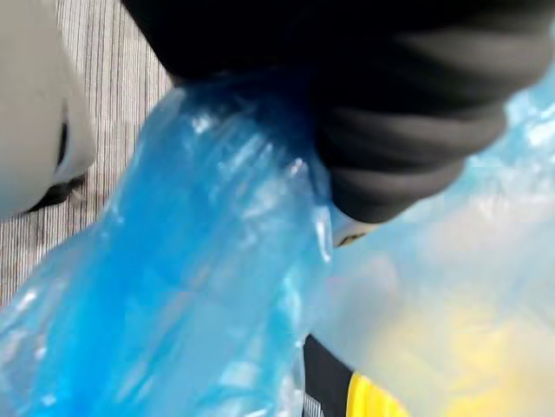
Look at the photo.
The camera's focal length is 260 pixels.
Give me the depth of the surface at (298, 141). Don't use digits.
seventy-one millimetres

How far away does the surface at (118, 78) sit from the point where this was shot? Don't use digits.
five hundred forty-three millimetres

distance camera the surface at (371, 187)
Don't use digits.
sixty-six millimetres

